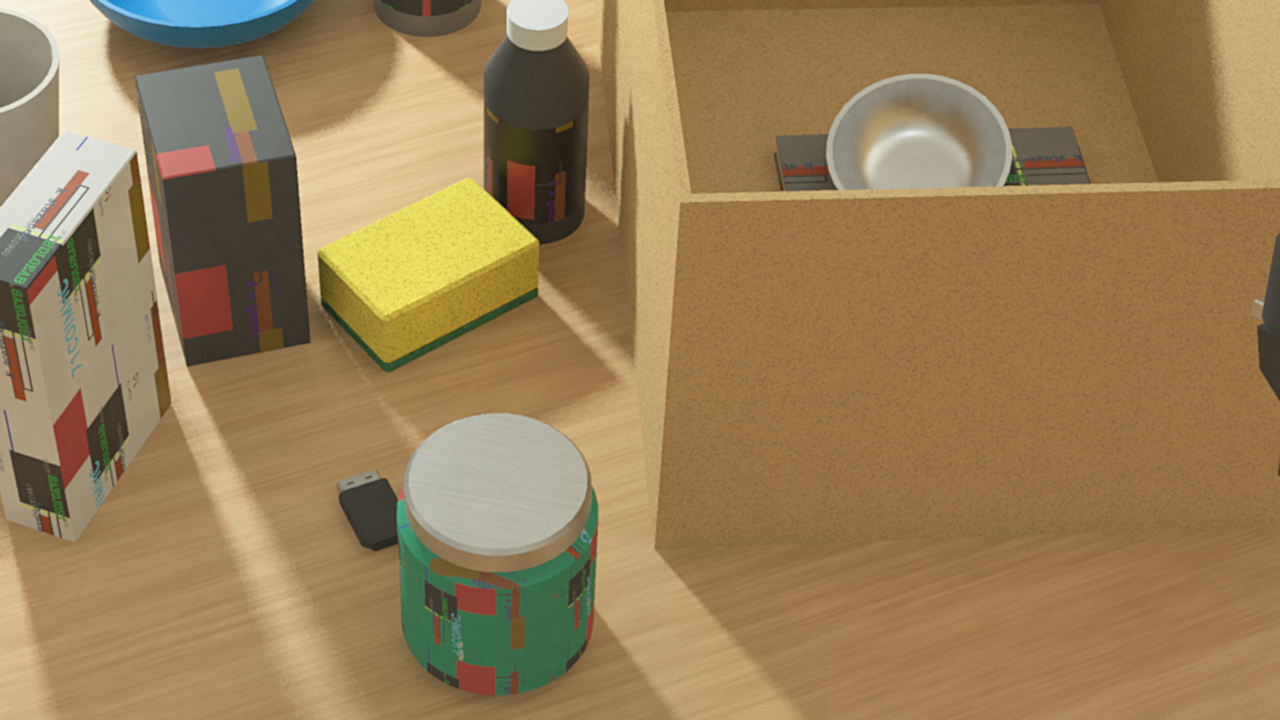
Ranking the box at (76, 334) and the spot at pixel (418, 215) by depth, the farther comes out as the spot at pixel (418, 215).
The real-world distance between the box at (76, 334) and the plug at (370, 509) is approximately 162 mm.
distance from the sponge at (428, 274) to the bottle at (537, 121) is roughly 94 mm
